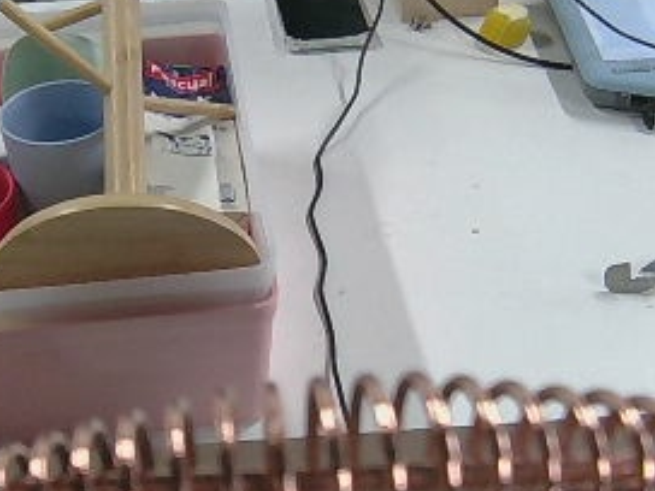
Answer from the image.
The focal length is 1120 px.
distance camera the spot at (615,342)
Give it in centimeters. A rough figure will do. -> 74 cm
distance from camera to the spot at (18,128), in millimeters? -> 717 mm
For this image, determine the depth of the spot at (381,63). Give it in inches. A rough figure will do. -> 40 in
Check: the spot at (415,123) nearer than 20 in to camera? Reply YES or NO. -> NO
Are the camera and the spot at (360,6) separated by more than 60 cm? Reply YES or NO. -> YES
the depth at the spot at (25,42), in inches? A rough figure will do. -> 31 in
